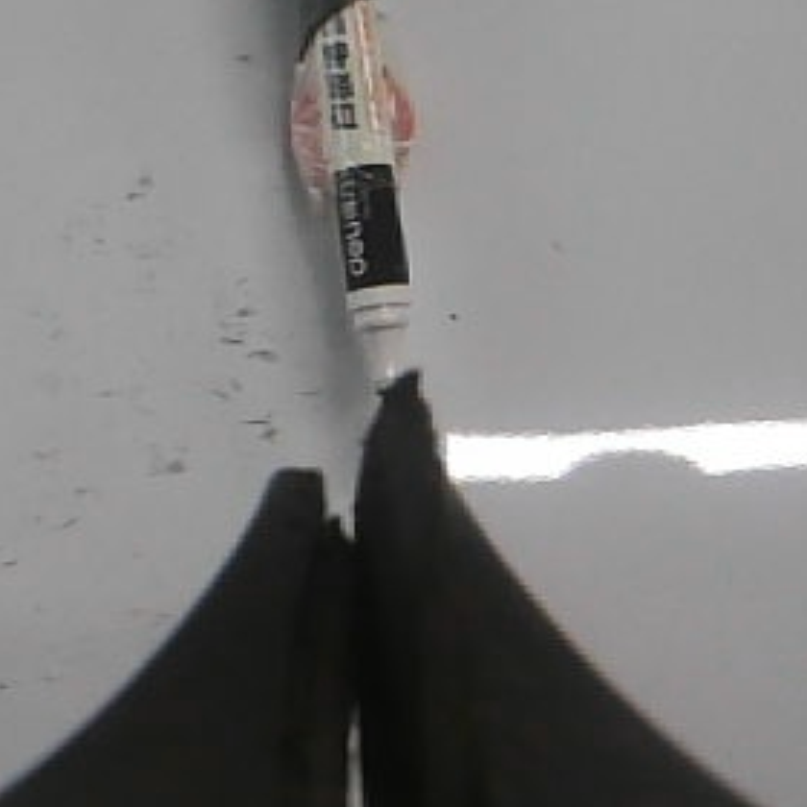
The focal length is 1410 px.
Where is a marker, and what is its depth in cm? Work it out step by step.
Location: (347, 99)
Opposite edges: (294, 111), (404, 107)
Size in the image = √((404 - 294)² + (111 - 107)²) = 110 px
Physical size ≈ 2.6 cm
Distance from the camera = focal length · physical size / size in the image = 1410 · 2.6 / 110 = 33.3 cm
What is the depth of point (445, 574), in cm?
10.0
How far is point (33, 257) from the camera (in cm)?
33.9
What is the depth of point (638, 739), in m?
0.080
